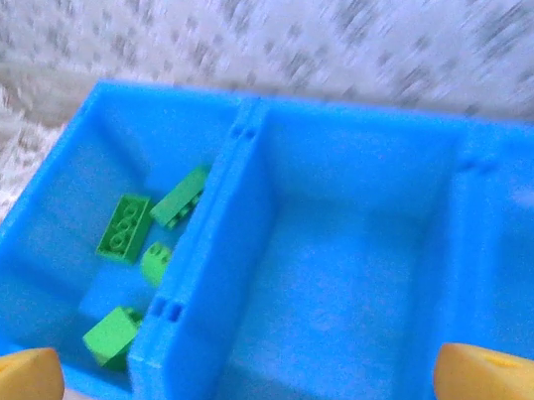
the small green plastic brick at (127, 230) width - 4 centimetres.
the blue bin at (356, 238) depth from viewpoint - 34 centimetres.
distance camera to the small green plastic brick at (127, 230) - 36 centimetres.
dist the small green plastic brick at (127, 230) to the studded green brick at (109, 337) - 10 centimetres.
